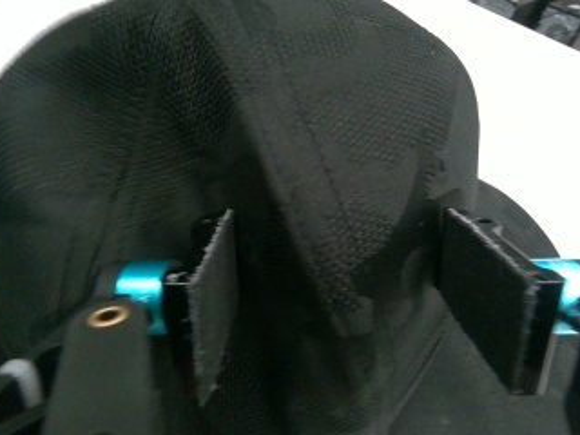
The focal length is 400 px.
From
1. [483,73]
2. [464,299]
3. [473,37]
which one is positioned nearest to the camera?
[464,299]

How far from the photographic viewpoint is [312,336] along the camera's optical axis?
0.094m

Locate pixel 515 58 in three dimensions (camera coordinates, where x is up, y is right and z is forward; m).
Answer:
(0.154, 0.219, 0.375)

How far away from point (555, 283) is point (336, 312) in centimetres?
4.4

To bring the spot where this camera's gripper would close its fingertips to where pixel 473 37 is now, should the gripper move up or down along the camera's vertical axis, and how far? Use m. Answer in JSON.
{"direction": "up", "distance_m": 0.192}

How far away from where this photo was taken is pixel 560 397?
0.162 m

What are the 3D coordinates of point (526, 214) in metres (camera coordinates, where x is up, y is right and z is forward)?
(0.002, 0.141, 0.231)

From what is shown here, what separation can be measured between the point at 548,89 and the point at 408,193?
33.1 cm

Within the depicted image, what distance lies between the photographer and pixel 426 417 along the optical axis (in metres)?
0.154

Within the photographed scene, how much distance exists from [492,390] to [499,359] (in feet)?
0.341

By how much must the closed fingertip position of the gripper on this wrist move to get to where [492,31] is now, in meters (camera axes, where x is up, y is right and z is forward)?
(0.205, 0.205, 0.302)

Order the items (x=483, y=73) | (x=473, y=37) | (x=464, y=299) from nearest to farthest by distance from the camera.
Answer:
1. (x=464, y=299)
2. (x=483, y=73)
3. (x=473, y=37)

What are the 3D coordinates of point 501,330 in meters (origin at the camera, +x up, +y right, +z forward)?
(-0.023, 0.042, 0.077)

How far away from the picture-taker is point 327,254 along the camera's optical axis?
8.9 centimetres

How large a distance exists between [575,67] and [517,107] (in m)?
0.129

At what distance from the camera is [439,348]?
172 mm

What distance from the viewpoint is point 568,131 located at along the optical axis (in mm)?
301

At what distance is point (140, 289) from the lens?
0.238 feet

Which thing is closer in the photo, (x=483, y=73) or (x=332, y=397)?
(x=332, y=397)

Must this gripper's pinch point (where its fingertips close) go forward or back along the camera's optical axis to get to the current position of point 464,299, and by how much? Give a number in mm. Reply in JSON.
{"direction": "back", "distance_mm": 22}

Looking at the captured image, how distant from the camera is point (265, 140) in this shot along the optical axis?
3.40 inches

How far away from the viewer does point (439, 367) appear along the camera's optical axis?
0.167 metres

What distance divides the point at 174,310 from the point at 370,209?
0.163 ft

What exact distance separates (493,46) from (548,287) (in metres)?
0.402

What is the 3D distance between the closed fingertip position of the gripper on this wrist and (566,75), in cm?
38.2
